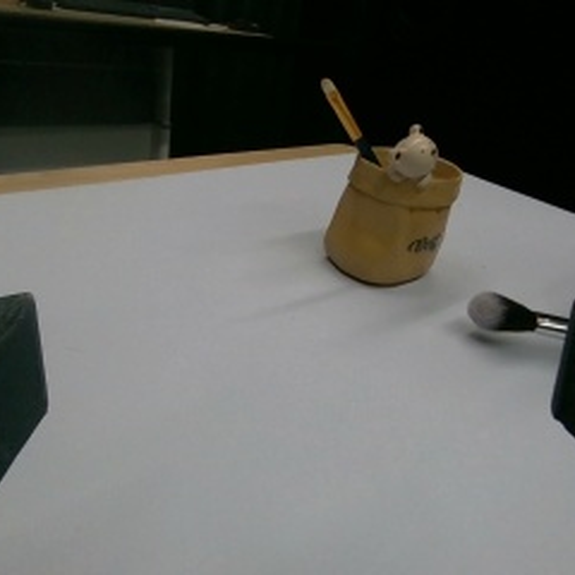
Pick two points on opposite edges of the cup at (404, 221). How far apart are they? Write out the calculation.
Physical size ≈ 7.6 cm
Edge pixels: (342, 196), (444, 237)
Apparent size = √((444 - 342)² + (237 - 196)²) = 110 px
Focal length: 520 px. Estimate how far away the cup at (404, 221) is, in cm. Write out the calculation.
Distance = focal length · physical size / apparent size = 520 · 7.6 / 110 = 35.9 cm
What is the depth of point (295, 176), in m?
0.563
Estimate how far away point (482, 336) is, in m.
0.323
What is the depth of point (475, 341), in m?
0.316
